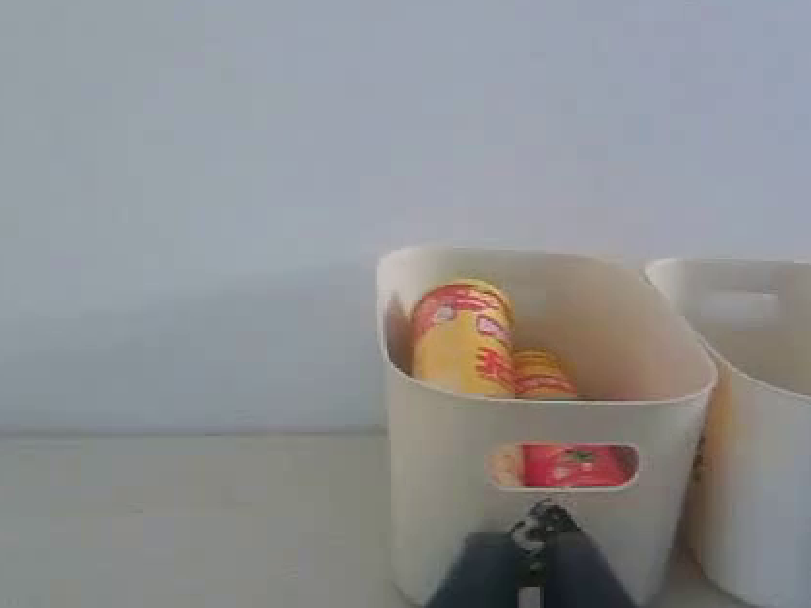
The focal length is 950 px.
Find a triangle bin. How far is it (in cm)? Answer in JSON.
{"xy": [542, 415], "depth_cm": 46.0}
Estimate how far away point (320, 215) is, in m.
0.65
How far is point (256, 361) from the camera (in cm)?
68.5
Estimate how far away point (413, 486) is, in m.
0.50
